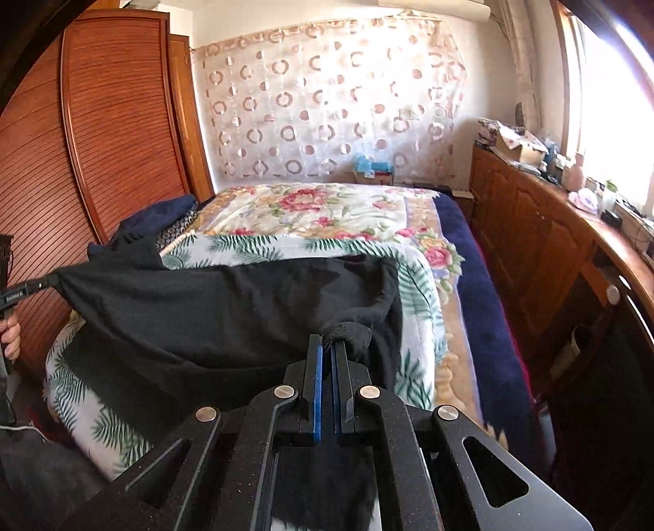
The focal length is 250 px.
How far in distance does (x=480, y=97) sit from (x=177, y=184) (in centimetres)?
224.6

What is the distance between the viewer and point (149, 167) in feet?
3.287

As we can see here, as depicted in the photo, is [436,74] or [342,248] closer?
[342,248]

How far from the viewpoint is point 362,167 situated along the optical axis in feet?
6.052

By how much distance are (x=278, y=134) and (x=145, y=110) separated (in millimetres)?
1230

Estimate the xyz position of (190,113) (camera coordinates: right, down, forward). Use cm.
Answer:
(-122.2, -149.6, 169.1)

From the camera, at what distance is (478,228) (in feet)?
5.538

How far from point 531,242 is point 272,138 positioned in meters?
2.052

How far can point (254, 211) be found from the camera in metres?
1.268

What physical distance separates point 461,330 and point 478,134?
5.976 ft

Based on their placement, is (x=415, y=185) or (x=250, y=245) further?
(x=415, y=185)

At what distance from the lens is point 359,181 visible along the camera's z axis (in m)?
1.827

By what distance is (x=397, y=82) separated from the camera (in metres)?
1.440

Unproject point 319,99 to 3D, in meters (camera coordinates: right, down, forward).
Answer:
(-0.050, -1.431, 1.650)

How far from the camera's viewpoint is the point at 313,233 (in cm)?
102.1

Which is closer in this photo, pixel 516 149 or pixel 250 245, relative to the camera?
pixel 250 245

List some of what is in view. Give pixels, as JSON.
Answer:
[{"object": "cloth", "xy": [229, 302]}, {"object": "wooden wardrobe", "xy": [102, 135]}]

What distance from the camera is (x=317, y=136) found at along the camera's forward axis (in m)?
1.864
